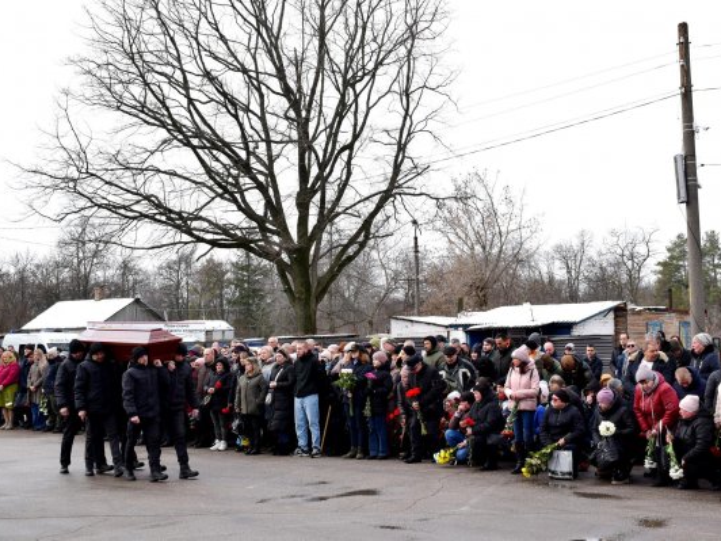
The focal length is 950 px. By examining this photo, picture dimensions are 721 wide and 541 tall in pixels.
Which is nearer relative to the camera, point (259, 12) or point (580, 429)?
point (580, 429)

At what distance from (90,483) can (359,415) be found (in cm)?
485

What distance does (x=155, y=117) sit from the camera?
33.6 meters

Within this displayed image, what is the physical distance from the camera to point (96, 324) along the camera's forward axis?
1607 centimetres

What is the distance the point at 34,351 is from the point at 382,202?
15.5 meters

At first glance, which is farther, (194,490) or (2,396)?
(2,396)

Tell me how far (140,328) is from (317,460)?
160 inches

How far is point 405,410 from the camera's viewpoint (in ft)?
52.7

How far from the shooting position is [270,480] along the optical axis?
14.1 metres

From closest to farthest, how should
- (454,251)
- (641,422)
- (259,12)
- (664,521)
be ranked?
(664,521)
(641,422)
(259,12)
(454,251)

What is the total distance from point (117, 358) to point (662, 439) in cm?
820

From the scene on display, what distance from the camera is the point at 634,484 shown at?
504 inches

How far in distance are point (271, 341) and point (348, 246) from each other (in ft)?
56.4

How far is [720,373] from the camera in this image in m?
12.4

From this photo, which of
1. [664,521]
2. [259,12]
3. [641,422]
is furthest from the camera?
[259,12]

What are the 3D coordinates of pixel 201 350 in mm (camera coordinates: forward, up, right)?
(22606, -1905, -3792)

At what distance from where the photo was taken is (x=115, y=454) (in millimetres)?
14510

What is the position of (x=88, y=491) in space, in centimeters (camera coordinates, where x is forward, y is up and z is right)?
(1317, -306, -376)

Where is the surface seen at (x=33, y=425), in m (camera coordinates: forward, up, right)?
(24.79, -4.02, -8.52)

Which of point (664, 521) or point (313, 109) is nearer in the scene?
point (664, 521)

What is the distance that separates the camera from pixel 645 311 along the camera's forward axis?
33.1m

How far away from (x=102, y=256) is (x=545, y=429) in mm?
26158

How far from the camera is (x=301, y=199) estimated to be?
3580cm
